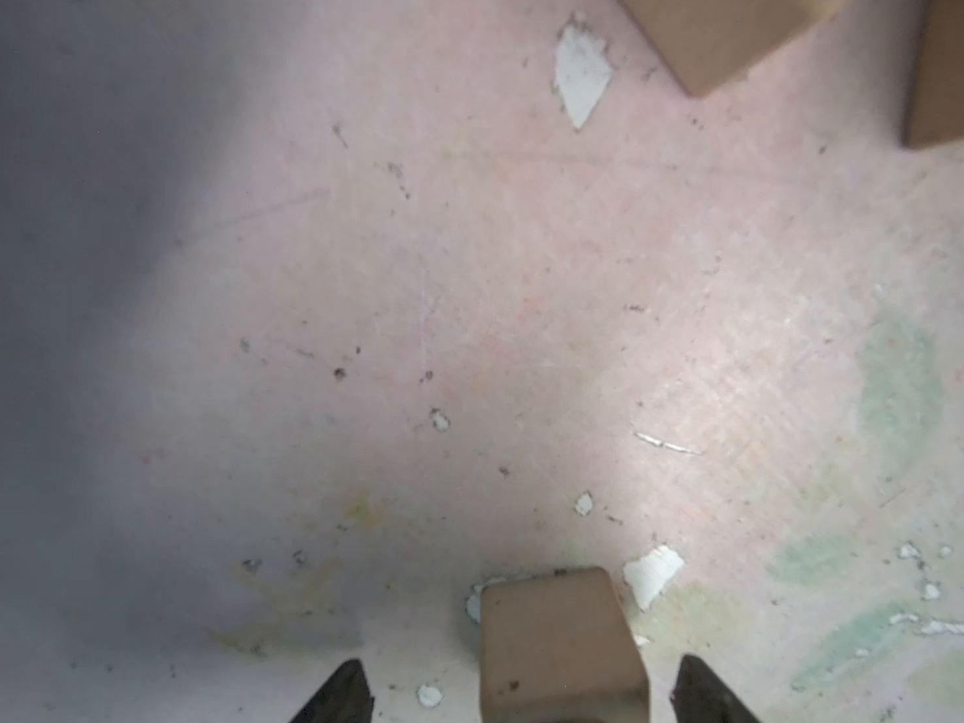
In which direction and by how much should the end effector translate sideways to align with the wood block at pixel 563,668 (metres)? right 0.007
From where this photo was taken, how far away is the wood block at pixel 563,668 (metres)? Just the number. 0.078
